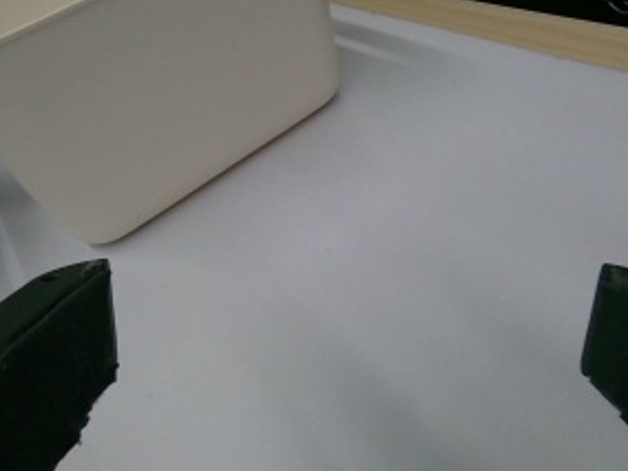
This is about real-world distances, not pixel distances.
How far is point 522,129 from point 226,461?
10.48 inches

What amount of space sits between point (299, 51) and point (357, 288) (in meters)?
0.18

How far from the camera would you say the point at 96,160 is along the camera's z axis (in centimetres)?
28.5

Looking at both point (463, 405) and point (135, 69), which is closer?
point (463, 405)

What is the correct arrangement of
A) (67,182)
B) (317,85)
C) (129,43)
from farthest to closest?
(317,85) → (67,182) → (129,43)

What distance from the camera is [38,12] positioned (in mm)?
375

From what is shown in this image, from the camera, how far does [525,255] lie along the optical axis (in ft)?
0.83

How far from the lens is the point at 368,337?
240mm

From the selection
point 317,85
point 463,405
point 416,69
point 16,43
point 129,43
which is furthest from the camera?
point 416,69

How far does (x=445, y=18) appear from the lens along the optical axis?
0.44 meters

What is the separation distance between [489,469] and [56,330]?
0.18 m

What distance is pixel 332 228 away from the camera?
29.7 centimetres

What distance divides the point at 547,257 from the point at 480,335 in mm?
58

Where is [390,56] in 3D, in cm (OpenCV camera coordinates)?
(6.6, -15.5, 42.0)

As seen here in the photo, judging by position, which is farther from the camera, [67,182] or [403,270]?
[67,182]

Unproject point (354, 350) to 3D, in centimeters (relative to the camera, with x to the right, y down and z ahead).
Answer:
(2.0, 5.7, 23.7)

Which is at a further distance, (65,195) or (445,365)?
(65,195)

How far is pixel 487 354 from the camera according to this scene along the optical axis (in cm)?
22.0

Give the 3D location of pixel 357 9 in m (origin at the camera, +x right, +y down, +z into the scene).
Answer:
(0.044, -0.233, 0.499)

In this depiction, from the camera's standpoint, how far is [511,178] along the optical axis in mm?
291

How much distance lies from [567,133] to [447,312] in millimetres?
152

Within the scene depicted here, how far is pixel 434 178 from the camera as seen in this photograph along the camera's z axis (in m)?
0.31

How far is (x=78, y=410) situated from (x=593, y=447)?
0.19 metres
